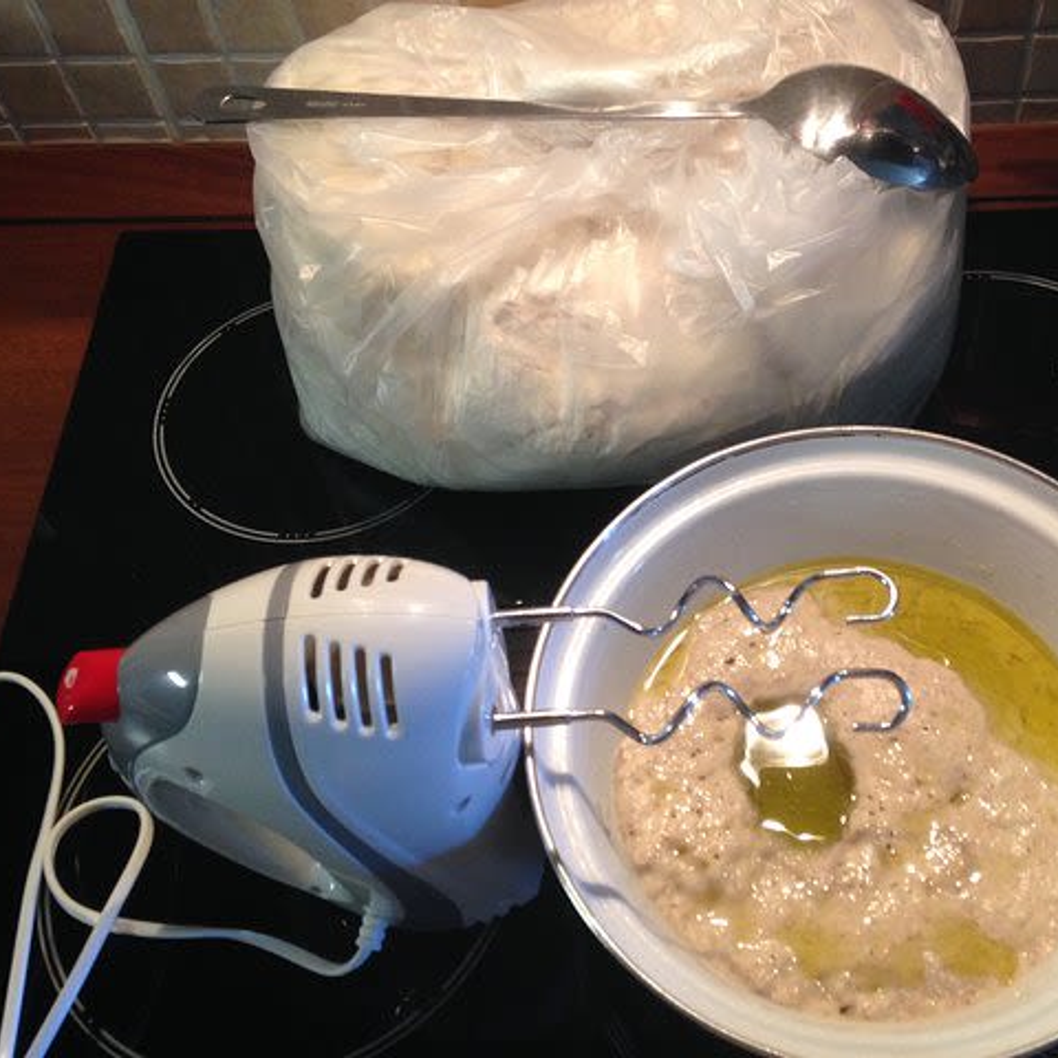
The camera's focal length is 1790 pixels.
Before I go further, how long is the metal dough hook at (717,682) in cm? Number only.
16
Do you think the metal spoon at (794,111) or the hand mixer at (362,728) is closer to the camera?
hand mixer
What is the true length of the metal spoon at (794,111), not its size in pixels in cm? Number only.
34
